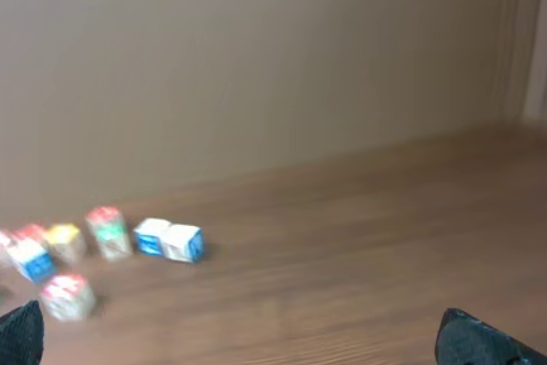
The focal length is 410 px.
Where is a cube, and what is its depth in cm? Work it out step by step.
Location: (149, 231)
Edges: (145, 253), (154, 219)
Size in the image = √((154 − 145)² + (253 − 219)²) = 35 px
True size ≈ 4.1 cm
Distance = focal length × true size / size in the image = 410 × 4.1 / 35 = 48.0 cm
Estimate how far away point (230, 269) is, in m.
0.428
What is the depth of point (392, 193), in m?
0.515
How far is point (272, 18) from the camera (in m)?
0.552
